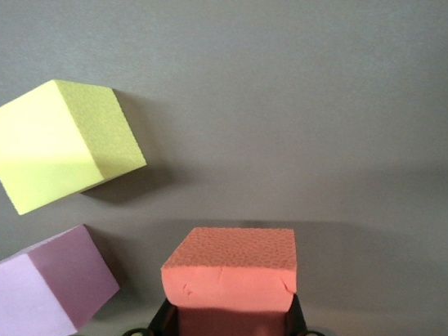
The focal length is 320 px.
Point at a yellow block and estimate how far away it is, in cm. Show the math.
Pixel: (62, 139)
Endpoints: (37, 87), (79, 190)
Span in pixels = √((79 - 37)² + (190 - 87)²) = 111 px
Physical span ≈ 6.0 cm
Distance from the camera = focal length × physical span / span in pixels = 320 × 6.0 / 111 = 17.3 cm
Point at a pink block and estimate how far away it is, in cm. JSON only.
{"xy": [49, 288], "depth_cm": 20.5}
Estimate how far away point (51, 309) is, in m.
0.207
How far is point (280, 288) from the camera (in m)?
0.132
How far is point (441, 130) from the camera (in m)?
0.214
